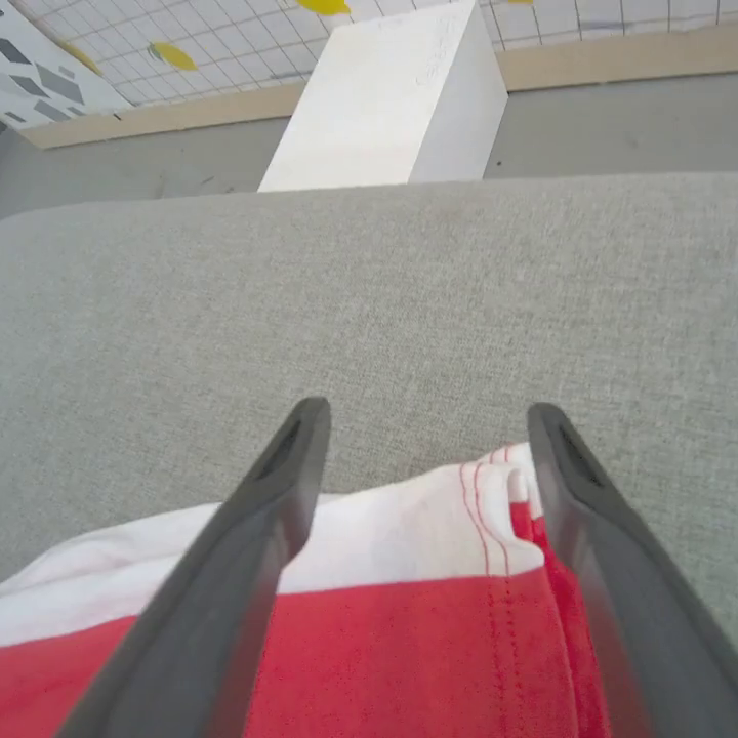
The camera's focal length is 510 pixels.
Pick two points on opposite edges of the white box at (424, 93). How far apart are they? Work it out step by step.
Physical span ~ 27.4 cm
Edge pixels: (300, 100), (504, 89)
Span in pixels = sqrt((504 - 300)**2 + (100 - 89)**2) = 204 px
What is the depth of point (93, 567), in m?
0.187
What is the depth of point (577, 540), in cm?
8.1
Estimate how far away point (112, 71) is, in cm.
92.7
